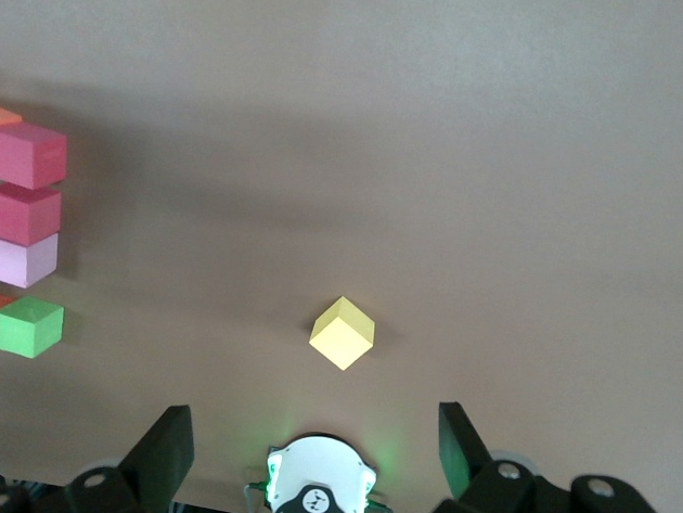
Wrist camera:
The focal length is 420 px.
how far away is pixel (25,294) from the camera in this shot
65.2 cm
Pixel (337,255) and pixel (425,54): distance?
26.8 cm
From where this photo was taken, how far away is pixel (425,54)?
46.6 cm
If you measured straight from pixel (121,82) to pixel (664,371) with a ruler, what would you get?
82.6 cm
How far into the scene is pixel (131,74), counting from the camera?
50.7 cm
Between pixel (419,251) and pixel (25,294), what's the distance?
60.8 cm
What distance separates pixel (664,371) from the camera?
59.1 cm
